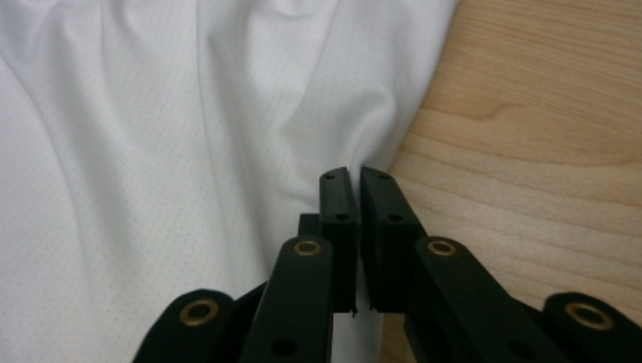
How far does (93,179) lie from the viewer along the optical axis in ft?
0.36

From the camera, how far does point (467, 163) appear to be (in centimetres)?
12.5

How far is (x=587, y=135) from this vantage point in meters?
0.13

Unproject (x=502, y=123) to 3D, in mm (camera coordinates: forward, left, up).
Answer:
(130, -72, 23)

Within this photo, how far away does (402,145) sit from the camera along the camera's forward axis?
0.12 m

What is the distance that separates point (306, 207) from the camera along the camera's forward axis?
10.0cm

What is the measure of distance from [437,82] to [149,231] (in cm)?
12.1

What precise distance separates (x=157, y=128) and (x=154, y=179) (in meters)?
0.02

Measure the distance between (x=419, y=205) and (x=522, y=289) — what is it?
1.63 inches

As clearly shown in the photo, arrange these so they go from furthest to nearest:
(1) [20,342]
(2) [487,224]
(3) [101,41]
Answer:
(3) [101,41] → (2) [487,224] → (1) [20,342]

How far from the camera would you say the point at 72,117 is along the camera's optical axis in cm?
12.4

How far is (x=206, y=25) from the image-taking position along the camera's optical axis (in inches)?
5.25

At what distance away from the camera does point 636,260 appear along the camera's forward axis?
0.350 feet

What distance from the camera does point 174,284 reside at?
0.09m

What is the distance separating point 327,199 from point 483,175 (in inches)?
2.76

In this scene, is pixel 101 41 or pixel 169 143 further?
pixel 101 41

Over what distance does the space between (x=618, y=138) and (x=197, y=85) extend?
16.2 cm

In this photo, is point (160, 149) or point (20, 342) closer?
point (20, 342)

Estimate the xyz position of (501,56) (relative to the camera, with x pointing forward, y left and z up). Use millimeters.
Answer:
(144, -79, 55)

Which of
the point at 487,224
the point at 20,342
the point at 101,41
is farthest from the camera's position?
the point at 101,41

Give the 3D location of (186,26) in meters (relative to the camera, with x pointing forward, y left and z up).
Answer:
(0.144, 0.059, 0.068)

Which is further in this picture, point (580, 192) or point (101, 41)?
point (101, 41)

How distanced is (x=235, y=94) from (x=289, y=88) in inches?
0.81
